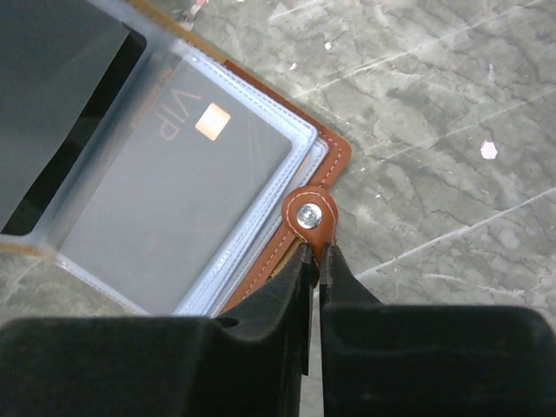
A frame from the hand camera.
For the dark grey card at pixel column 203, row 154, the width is 49 millimetres.
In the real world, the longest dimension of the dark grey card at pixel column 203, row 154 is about 87 millimetres.
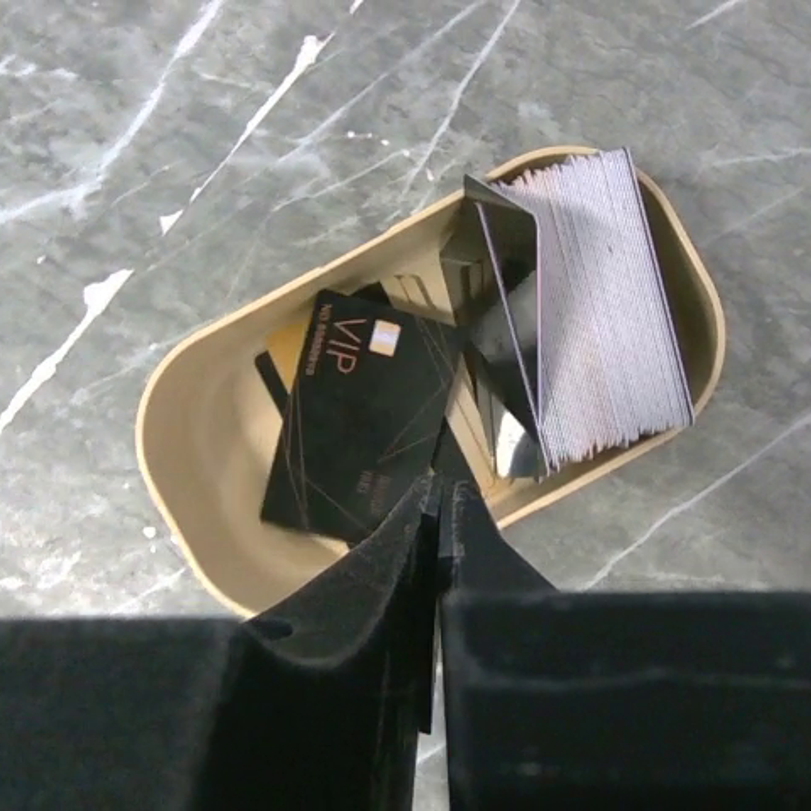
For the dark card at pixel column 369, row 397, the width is 54 millimetres.
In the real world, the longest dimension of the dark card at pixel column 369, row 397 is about 83 millimetres.
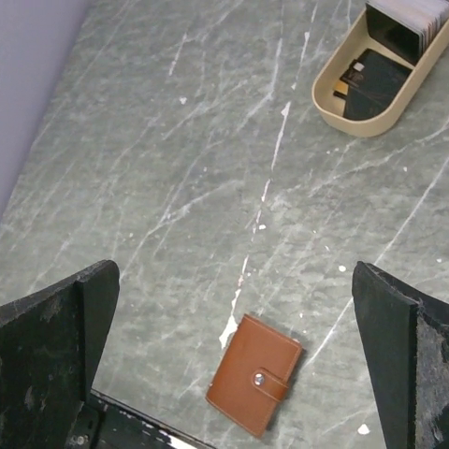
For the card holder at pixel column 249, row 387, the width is 80 millimetres.
